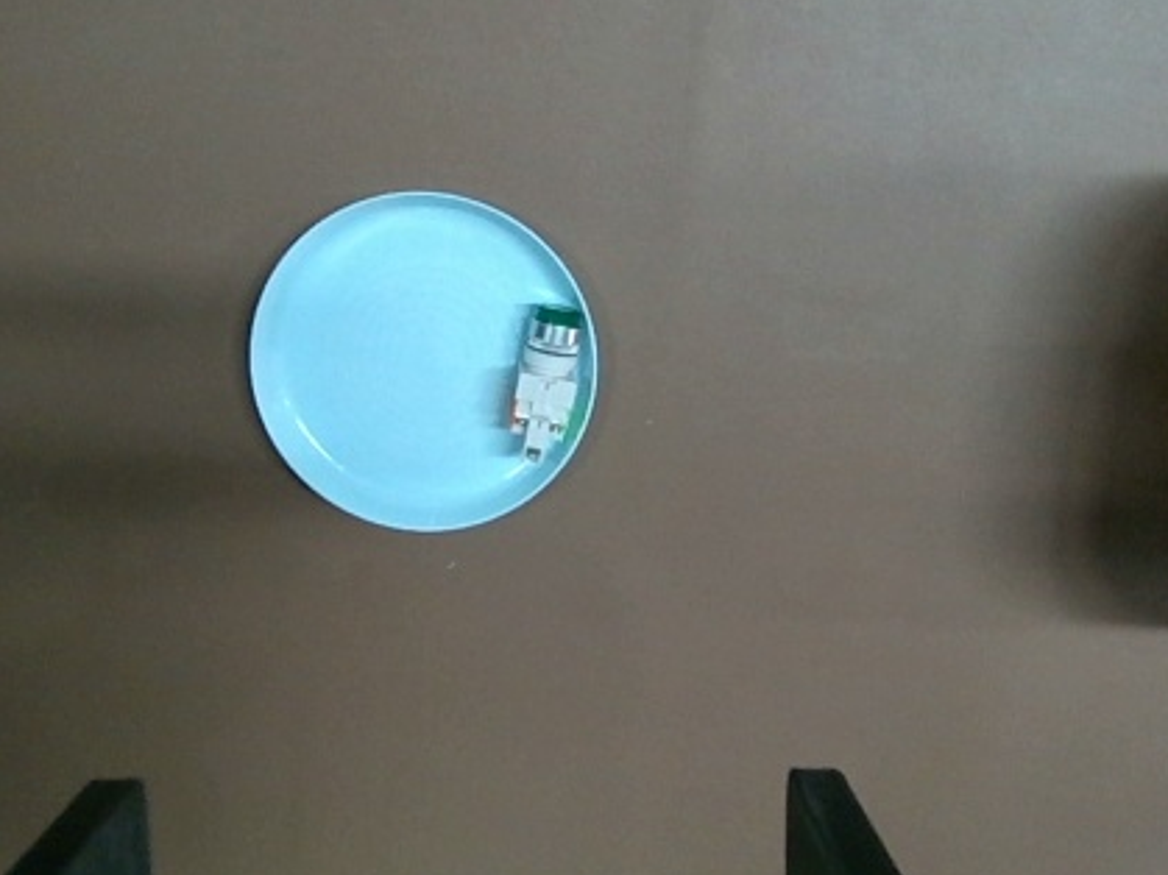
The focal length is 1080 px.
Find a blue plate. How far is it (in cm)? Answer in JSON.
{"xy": [394, 310], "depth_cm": 58.3}
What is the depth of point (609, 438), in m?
0.602
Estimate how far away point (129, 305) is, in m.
0.586
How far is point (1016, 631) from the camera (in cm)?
62.6
